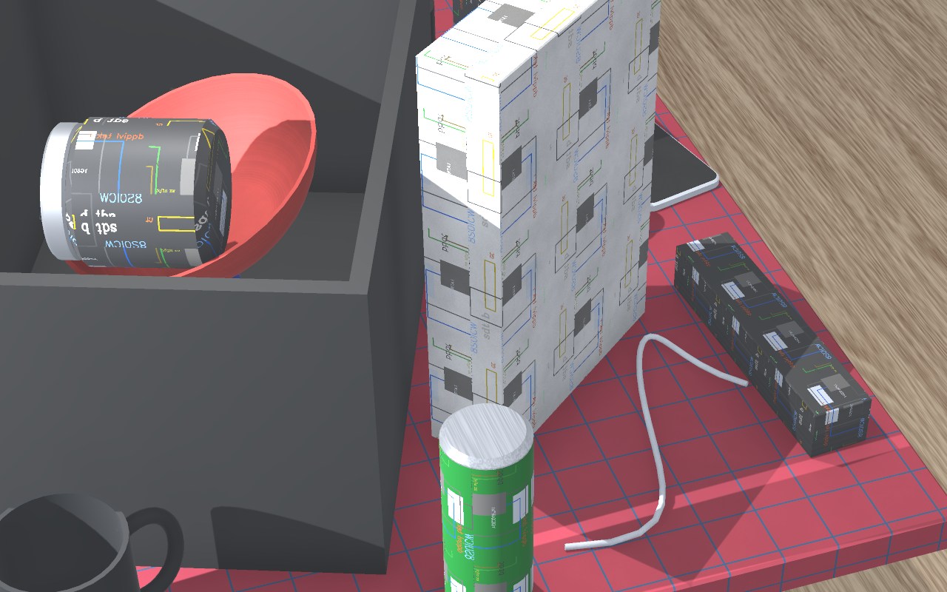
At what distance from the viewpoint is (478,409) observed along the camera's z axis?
1069 millimetres

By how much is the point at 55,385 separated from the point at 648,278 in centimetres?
47.7

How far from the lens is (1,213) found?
51.70 inches

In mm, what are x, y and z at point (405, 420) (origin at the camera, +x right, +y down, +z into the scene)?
(-45, 83, 1255)

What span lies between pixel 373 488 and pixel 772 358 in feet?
0.979

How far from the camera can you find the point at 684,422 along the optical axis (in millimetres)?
1254

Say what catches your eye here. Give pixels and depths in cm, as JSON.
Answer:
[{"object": "mug", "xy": [80, 545], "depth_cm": 109.5}]

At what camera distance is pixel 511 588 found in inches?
43.46

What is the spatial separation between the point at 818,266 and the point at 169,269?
52.55 inches

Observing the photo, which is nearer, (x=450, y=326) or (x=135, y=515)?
(x=135, y=515)

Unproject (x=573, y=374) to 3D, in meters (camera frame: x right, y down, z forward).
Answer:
(0.067, 0.053, 1.269)

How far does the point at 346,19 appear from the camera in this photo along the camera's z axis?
1359 millimetres

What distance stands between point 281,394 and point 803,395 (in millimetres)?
354

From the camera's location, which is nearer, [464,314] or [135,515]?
[135,515]

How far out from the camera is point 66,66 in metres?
1.399

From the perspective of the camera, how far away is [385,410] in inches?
44.33

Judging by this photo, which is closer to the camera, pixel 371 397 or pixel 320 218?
pixel 371 397

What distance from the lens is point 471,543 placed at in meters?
1.077
